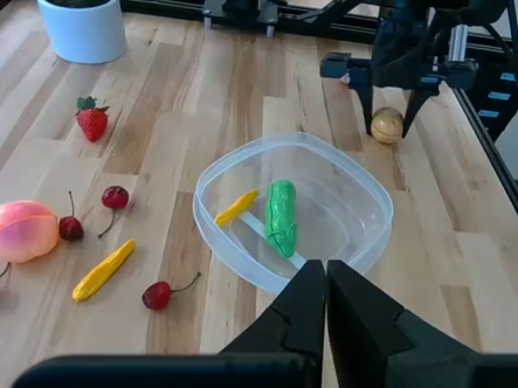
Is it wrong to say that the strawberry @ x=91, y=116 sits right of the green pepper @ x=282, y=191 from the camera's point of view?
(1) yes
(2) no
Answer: (1) yes
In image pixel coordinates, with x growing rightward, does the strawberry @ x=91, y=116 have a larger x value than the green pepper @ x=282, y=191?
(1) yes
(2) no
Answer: (2) no
